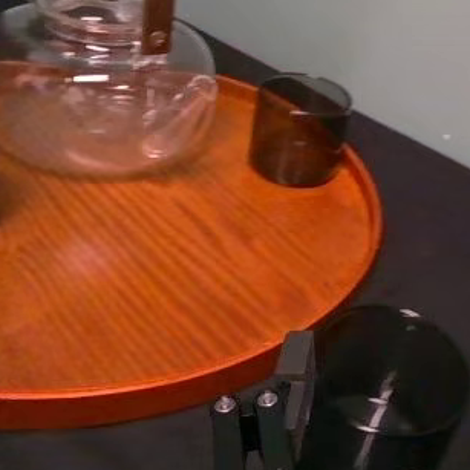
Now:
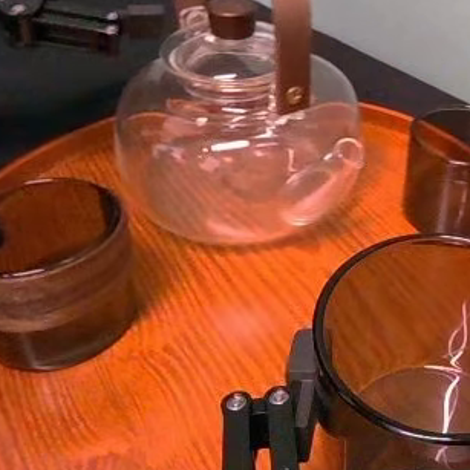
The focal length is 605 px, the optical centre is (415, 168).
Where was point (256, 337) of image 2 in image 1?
[111, 247]
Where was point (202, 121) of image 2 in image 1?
[67, 55]
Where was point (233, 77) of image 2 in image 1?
[99, 20]
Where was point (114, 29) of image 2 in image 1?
out of view
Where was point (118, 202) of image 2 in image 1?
out of view
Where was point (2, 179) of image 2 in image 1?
out of view
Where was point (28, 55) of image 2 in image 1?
out of view
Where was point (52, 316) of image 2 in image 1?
out of view
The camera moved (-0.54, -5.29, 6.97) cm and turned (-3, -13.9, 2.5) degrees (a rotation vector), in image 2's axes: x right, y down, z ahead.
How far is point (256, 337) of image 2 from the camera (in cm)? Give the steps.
Match in image 1: (111, 247)
Lens distortion: small
Corrected for the turn = (111, 247) rotated by (3, 13.9, -2.5) degrees = (282, 219)
Shift in y = 219 − 337 = -118 px
Pixels from centre = 219 − 168 = 51 px
Depth = (focal length × move down − pixels from centre × move ahead) / shift = (605 × (-5.29) − 51 × 6.97) / (-118) = (-3200.45 − 355.47) / (-118) = -3555.92 / (-118) = 30.1 cm
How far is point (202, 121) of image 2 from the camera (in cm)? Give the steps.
Match in image 1: (67, 55)
Lens distortion: small
Corrected for the turn = (67, 55) rotated by (3, 13.9, -2.5) degrees = (234, 46)
Shift in y = 46 − 121 = -75 px
Pixels from centre = 46 − 168 = -122 px
Depth = (focal length × move down − pixels from centre × move ahead) / shift = (605 × (-5.29) − (-122) × 6.97) / (-75) = (-3200.45 − (-850.34)) / (-75) = -2350.11 / (-75) = 31.3 cm
